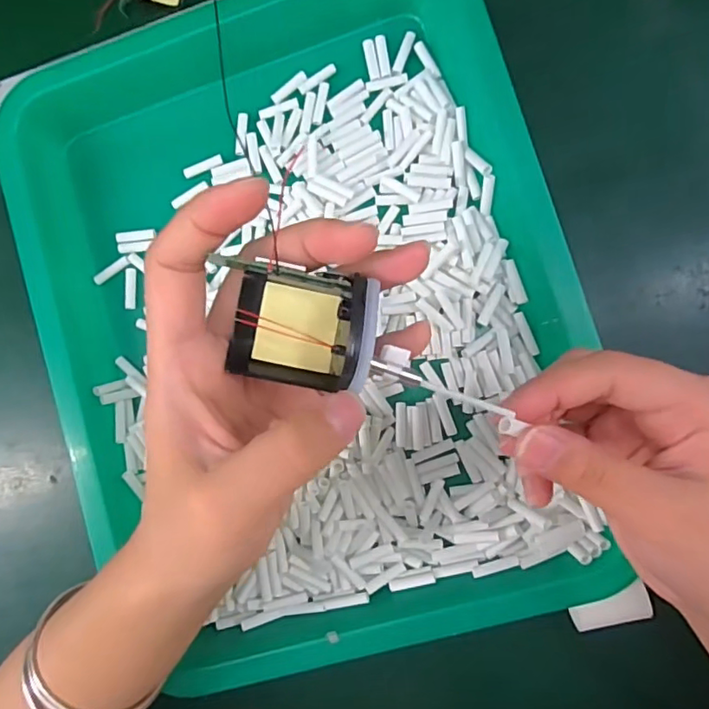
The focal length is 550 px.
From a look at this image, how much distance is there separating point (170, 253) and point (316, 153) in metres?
0.162

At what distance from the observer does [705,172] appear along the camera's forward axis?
285 mm

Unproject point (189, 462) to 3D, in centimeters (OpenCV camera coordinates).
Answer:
(-4.8, 3.1, 15.5)

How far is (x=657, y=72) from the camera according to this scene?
283 mm

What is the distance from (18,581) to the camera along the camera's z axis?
0.994 ft

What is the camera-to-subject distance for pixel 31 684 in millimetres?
209

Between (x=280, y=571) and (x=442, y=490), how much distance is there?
9.2cm

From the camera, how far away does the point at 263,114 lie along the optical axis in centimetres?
29.7

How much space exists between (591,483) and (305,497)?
0.464 ft

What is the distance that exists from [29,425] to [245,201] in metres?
0.248

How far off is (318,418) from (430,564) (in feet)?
0.524

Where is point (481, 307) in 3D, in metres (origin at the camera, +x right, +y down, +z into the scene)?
(0.064, -0.024, 0.283)

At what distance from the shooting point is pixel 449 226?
0.930 feet

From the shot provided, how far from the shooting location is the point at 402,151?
0.288 metres

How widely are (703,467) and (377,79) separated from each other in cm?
23.7

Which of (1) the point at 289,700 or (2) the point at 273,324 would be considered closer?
(2) the point at 273,324

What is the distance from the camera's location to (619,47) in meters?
0.284

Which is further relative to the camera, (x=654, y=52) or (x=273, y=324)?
(x=654, y=52)

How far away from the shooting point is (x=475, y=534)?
0.895 feet

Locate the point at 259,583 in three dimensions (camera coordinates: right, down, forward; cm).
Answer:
(-5.0, 11.7, 27.7)
